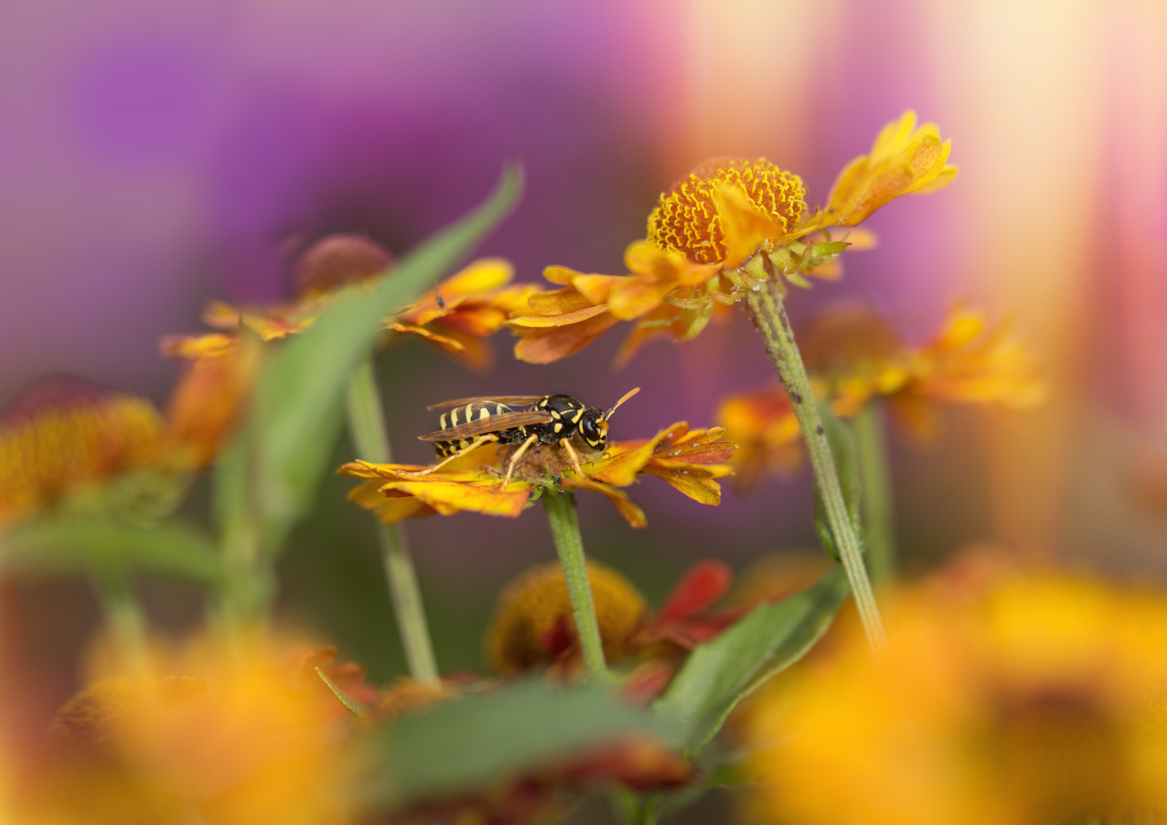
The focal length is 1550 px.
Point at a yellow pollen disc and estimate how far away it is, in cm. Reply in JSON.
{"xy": [700, 211], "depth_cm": 15.7}
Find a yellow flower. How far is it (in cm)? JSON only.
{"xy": [725, 245], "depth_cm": 15.1}
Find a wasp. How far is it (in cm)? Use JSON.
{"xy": [518, 427], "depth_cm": 16.3}
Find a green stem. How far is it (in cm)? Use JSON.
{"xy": [816, 444], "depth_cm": 13.8}
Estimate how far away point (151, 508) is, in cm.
18.5
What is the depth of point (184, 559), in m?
0.10
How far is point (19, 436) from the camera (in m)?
0.19
